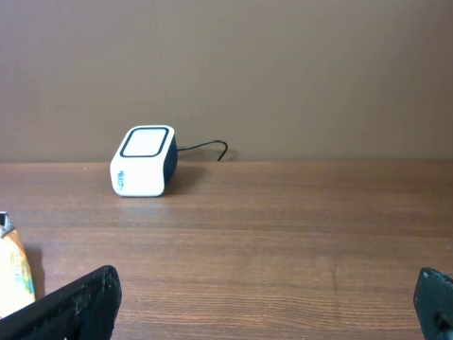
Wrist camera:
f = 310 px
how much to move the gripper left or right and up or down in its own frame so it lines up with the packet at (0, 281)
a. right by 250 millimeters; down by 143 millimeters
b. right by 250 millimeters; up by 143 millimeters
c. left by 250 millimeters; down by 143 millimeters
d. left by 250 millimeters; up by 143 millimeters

c.

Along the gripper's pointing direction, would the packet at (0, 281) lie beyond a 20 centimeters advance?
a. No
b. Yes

a.

